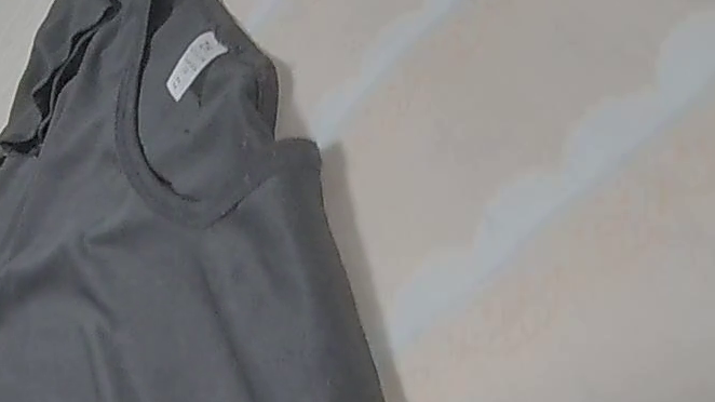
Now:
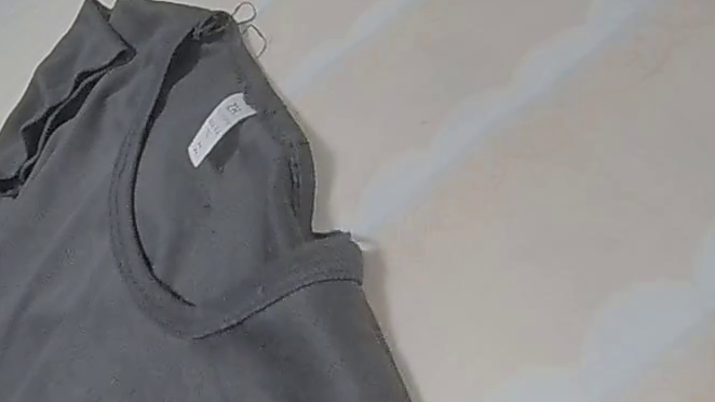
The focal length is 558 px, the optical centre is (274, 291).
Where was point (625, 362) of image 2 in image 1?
[503, 241]
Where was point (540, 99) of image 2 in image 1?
[443, 17]
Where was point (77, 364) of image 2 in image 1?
[105, 292]
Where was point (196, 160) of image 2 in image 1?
[177, 97]
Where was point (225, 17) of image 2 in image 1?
out of view
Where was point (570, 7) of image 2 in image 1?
out of view
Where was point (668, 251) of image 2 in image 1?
[540, 143]
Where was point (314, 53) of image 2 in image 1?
out of view
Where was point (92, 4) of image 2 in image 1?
out of view
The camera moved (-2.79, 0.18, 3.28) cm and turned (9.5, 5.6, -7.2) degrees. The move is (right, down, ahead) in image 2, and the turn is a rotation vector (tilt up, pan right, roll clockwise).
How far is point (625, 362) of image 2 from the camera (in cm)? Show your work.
Same point in image 1: (503, 241)
Lens distortion: too large to triangulate
Depth ≈ 9.9 cm
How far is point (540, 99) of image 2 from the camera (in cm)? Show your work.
Same point in image 1: (443, 17)
Lens distortion: too large to triangulate
Depth ≈ 13.7 cm
